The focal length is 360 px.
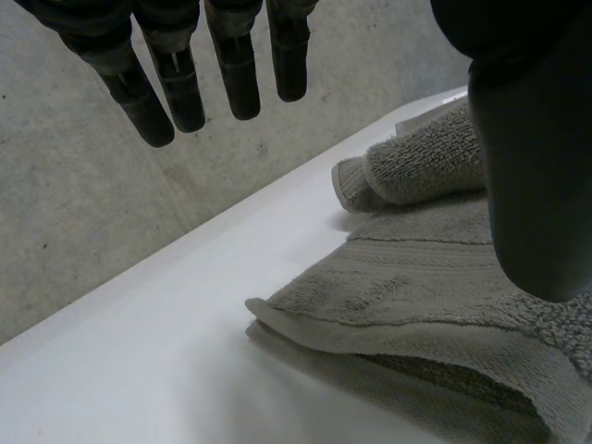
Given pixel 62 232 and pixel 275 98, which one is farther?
pixel 275 98

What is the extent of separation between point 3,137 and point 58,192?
10.5cm

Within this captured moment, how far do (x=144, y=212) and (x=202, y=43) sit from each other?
1.094 feet

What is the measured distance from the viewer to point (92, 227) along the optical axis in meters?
0.601

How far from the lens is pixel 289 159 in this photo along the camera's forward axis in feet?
2.591

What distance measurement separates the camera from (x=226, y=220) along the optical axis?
2.091 ft

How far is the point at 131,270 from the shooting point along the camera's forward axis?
614mm

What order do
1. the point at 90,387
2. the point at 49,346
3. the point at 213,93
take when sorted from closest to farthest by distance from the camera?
1. the point at 90,387
2. the point at 49,346
3. the point at 213,93

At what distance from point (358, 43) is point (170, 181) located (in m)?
0.564

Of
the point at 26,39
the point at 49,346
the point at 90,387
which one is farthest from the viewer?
the point at 26,39

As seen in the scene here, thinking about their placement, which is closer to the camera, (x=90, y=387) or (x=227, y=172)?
(x=90, y=387)

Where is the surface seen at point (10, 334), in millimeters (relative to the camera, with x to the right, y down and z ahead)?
(-438, 168, 550)

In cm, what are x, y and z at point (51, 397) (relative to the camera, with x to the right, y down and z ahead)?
(-20.9, 14.7, 30.7)

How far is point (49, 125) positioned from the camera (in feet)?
1.848

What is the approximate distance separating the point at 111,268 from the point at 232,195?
0.838ft

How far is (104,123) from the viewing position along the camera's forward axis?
1.976 ft

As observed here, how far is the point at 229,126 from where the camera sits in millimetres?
717

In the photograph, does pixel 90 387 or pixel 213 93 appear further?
pixel 213 93

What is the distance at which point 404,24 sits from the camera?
950mm

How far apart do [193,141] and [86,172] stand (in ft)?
0.624

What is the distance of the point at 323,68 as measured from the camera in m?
0.824

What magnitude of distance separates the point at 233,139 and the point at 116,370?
20.28 inches

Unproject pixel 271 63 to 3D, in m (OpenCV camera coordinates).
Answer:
(-0.053, -0.337, 0.754)
